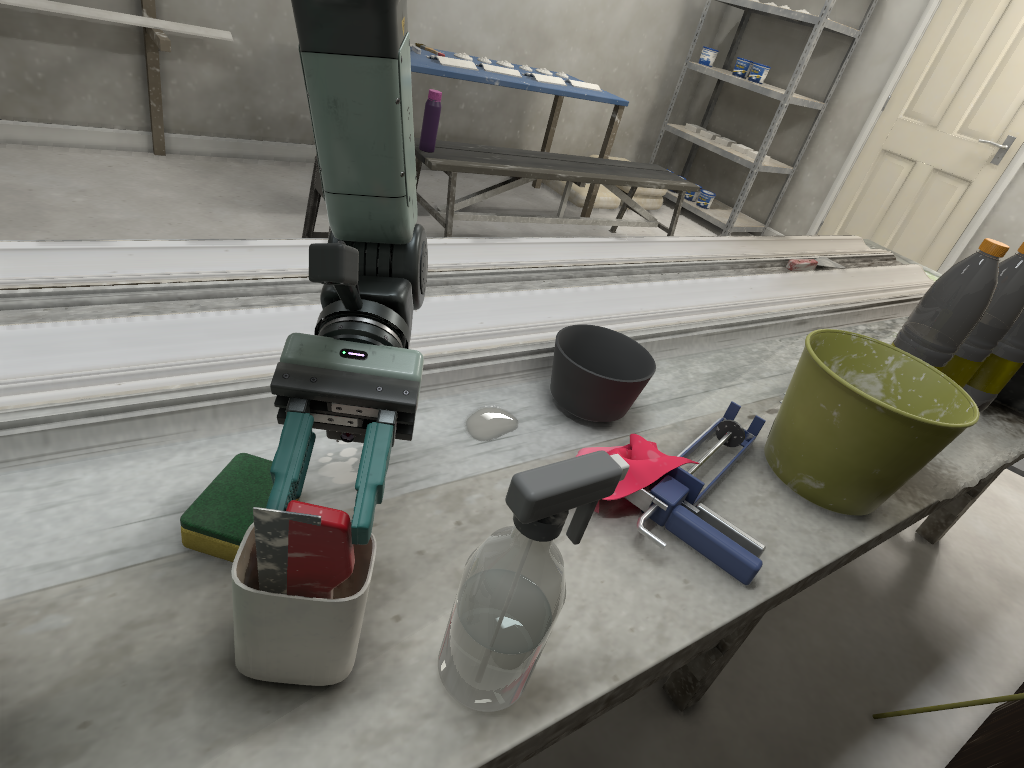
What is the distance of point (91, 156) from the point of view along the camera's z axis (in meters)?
2.871

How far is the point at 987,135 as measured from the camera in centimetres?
337.0

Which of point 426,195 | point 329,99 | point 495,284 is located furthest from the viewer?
point 426,195

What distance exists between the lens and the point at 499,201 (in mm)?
3784

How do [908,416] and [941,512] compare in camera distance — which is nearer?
[908,416]

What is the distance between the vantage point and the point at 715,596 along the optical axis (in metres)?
0.612

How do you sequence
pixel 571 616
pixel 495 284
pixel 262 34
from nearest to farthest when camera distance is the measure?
pixel 571 616 < pixel 495 284 < pixel 262 34

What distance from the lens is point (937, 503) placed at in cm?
86.9

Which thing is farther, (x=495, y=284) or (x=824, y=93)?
(x=824, y=93)

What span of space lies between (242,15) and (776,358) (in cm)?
310.3

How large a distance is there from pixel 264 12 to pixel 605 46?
2.219 m

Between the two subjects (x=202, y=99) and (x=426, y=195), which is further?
(x=426, y=195)

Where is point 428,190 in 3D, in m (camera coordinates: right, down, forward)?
(-0.494, -1.145, 3.633)

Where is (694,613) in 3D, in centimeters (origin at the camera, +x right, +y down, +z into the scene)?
(17.5, 22.0, 58.8)

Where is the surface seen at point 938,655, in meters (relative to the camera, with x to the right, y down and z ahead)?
(1.091, 0.695, 1.571)

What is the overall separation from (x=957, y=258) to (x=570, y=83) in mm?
2453

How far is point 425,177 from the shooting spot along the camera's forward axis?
150.58 inches

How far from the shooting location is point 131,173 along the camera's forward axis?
2822 millimetres

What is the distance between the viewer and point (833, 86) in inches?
155.46

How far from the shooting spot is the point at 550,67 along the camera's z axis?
158.37 inches

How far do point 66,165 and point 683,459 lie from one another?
3.152 metres

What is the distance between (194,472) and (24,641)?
0.187m

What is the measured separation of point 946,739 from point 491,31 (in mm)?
3862
